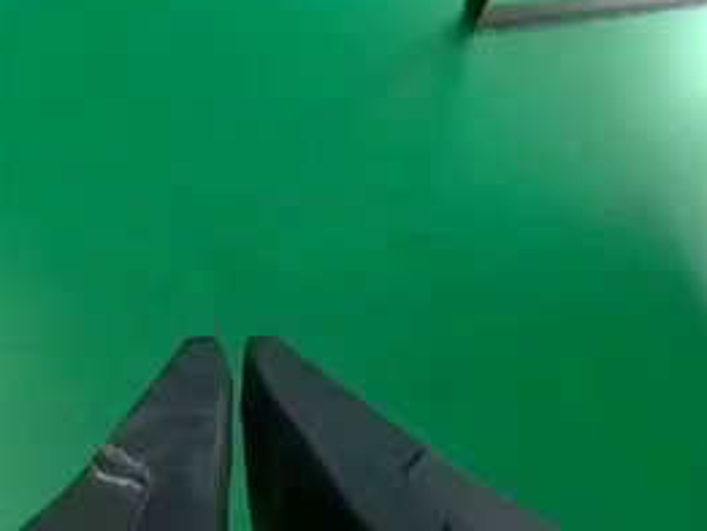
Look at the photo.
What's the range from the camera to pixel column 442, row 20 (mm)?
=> 370 mm.
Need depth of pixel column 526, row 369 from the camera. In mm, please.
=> 298 mm.
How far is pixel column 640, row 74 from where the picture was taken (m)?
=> 0.377 m.
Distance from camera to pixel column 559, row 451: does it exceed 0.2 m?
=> Yes.
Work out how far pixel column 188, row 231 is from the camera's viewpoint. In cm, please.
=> 29.3 cm.
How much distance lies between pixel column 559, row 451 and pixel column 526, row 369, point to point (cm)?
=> 2.7 cm.
